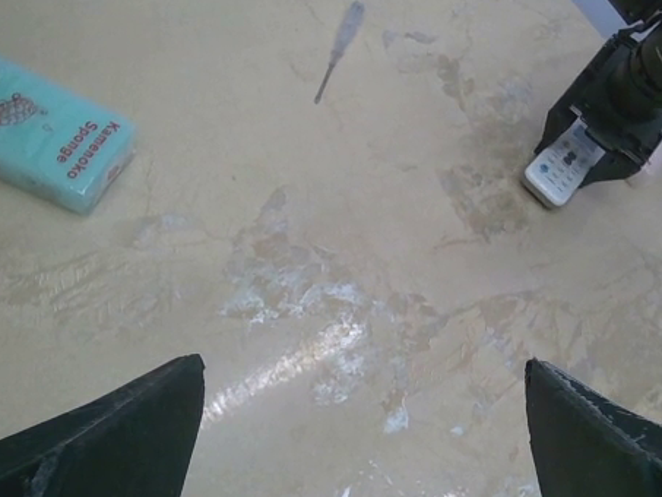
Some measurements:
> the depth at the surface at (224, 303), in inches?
15.7 in
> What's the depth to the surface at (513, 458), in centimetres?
40.5 cm
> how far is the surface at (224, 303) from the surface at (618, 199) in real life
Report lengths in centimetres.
43.0 cm
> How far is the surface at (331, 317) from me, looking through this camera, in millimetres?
418 mm
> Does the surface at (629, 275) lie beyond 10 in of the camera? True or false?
True
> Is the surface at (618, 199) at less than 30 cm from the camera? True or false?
False
